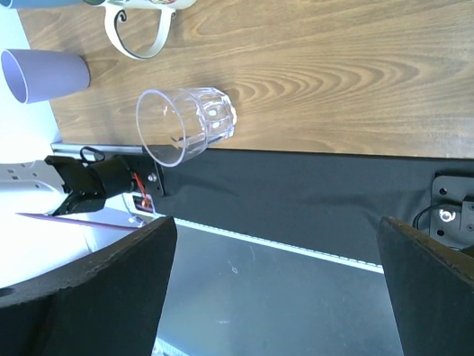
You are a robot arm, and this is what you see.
Trimming one side off the image so that the mug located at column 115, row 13 stays in, which side goes, the left or right?
Answer: right
If a sensor reports each object's distance from the lens in meters, which reading would be lower, the mug or the lavender tumbler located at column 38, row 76?
Answer: the mug
If the arm must grab whichever item is horizontally nearer the left edge of the image, which does it take, the mug or the lavender tumbler?
Answer: the lavender tumbler
I want a half-size crop that includes the lavender tumbler. Which half do I discard, right or left?
Answer: right
